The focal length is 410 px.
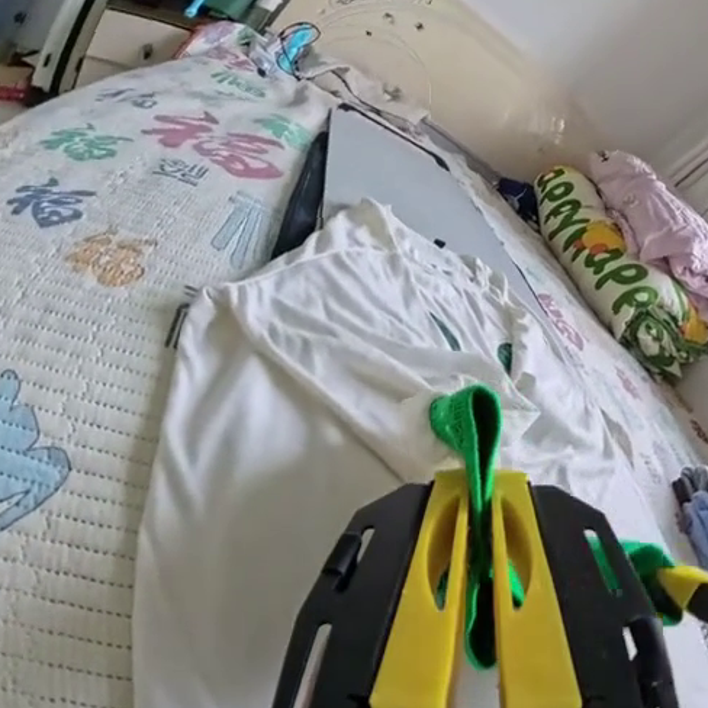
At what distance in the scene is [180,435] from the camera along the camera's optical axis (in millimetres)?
303

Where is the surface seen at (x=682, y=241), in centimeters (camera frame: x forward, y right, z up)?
(146.8, 142.6, 62.5)

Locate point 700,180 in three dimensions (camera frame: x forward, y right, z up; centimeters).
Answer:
(203.3, 215.3, 137.1)

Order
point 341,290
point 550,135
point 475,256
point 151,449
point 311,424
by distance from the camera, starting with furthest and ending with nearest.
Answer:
point 550,135 → point 475,256 → point 341,290 → point 311,424 → point 151,449

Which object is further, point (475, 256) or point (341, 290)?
point (475, 256)

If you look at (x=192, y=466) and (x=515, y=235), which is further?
(x=515, y=235)

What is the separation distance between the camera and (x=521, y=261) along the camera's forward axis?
137.5cm

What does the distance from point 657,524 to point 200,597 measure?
0.811 m

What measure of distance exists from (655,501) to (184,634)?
2.916ft

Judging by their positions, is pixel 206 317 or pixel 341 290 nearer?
pixel 206 317

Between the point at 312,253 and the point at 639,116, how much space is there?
3.203 meters

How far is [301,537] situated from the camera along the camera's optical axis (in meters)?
0.279

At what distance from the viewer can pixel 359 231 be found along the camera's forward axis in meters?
0.692

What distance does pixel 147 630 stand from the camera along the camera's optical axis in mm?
195

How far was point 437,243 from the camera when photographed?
2.835 feet

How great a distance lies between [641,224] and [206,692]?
2.206 metres

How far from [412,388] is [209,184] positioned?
18.21 inches

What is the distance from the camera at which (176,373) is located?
13.36 inches

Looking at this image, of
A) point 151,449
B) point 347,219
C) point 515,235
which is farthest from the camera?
point 515,235

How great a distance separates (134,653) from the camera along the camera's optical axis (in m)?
0.182

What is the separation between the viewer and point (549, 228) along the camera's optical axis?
213.8 cm

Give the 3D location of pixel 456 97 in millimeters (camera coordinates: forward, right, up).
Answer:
(2375, 516, 1668)

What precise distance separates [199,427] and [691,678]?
68.8cm
